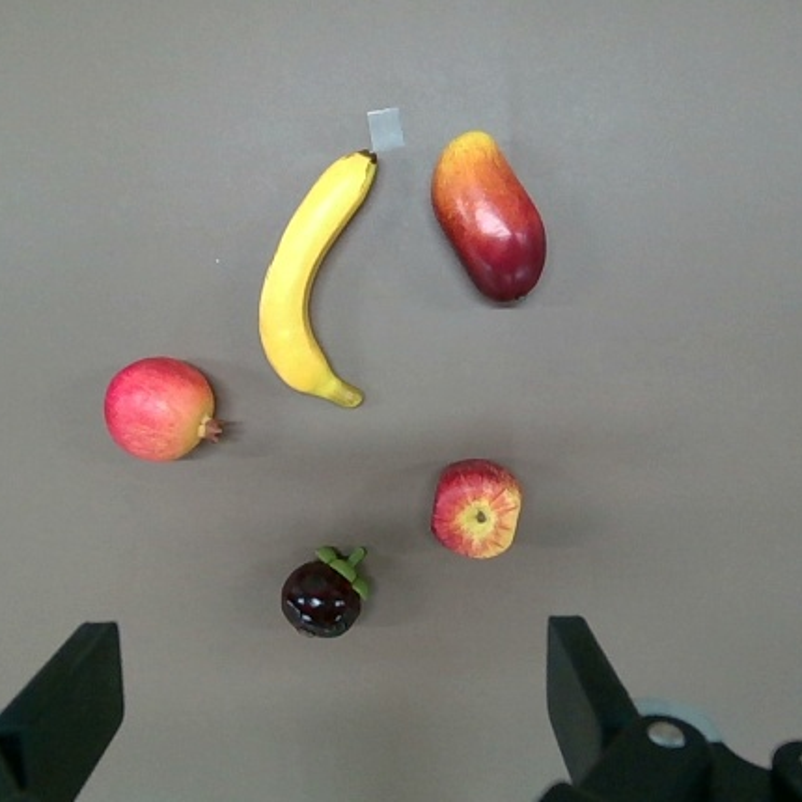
Does the apple at (476, 508) surpass 0.03 m in width? Write 1 for yes and 0 for no. 1
i need the depth for the banana
[m] Tell me briefly. It's roughly 0.52 m from the lens.
Give me the range from the camera to the apple at (476, 508). [m] Tell me briefly. Its depth is about 0.51 m.
